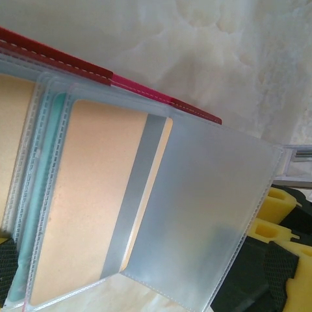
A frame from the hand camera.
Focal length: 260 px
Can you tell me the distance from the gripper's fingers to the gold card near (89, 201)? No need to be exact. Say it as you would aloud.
Three centimetres
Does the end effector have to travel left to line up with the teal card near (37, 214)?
Yes
